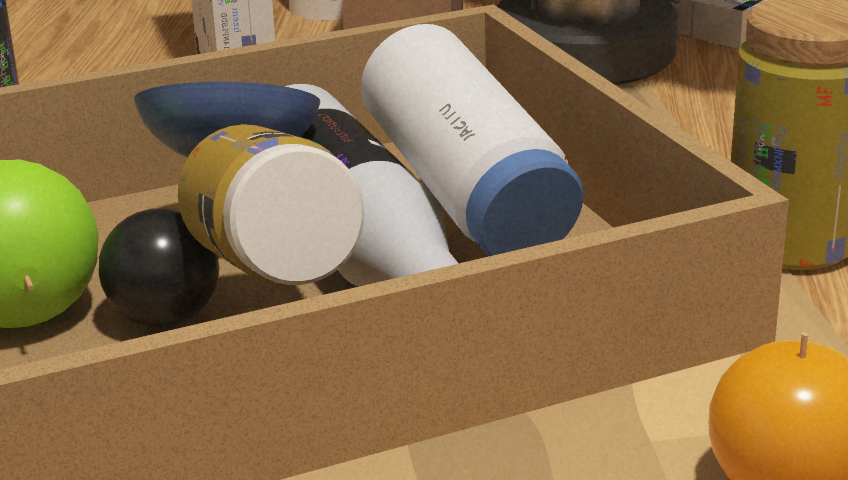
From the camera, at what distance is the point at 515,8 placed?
1.03m

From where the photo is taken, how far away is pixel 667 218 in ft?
2.15

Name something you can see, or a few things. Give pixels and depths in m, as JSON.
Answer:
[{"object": "ball", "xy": [156, 269], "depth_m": 0.690}]

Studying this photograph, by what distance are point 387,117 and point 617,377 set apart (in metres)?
0.18

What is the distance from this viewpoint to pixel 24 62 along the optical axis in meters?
1.06

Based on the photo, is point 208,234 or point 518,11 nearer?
point 208,234

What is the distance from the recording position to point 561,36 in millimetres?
978

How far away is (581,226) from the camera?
2.647 ft

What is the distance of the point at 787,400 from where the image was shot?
0.56m

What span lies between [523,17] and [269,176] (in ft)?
1.41

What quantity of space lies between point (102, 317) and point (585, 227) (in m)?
0.26

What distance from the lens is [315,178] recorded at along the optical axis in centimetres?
62.7

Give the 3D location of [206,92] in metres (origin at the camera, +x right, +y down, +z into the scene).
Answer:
(-0.104, -0.070, 0.718)

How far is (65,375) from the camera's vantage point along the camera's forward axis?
559 mm

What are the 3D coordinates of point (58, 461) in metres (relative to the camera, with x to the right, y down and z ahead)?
(-0.139, 0.084, 0.573)

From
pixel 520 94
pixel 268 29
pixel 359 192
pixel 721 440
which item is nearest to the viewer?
pixel 721 440

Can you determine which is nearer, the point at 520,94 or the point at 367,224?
the point at 367,224

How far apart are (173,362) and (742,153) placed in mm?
322
